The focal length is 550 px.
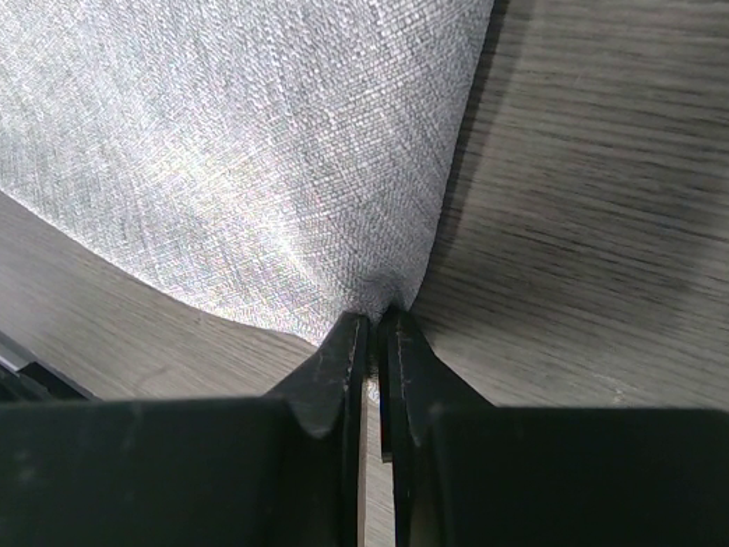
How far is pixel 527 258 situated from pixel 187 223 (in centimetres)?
10.4

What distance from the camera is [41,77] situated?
18.8 cm

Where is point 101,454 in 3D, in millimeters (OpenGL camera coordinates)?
(-16, -11, -33)

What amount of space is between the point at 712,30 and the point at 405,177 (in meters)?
0.06

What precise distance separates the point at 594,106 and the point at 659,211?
0.074 ft

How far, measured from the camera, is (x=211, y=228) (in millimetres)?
164

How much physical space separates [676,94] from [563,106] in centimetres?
1.9

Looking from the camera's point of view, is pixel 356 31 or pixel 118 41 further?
pixel 118 41

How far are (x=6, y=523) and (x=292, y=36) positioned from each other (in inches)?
4.27

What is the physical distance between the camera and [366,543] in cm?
22.9

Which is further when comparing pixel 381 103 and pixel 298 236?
pixel 298 236

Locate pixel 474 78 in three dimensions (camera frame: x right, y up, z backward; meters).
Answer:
(0.022, 0.038, -0.105)

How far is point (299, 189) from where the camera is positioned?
134 mm

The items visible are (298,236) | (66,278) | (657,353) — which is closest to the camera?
(657,353)

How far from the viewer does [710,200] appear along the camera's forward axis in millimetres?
90

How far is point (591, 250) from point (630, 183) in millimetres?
16

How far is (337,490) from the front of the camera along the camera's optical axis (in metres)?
0.07

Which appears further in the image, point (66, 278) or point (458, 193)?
point (66, 278)

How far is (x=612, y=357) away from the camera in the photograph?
0.385 feet

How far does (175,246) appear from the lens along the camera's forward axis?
0.17 meters

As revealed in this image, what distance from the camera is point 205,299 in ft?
0.56

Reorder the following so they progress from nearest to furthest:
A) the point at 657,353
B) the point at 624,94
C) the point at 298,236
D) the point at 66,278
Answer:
the point at 624,94 < the point at 657,353 < the point at 298,236 < the point at 66,278

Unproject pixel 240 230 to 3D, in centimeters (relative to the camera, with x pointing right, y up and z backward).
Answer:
(-3.5, 1.2, -15.8)
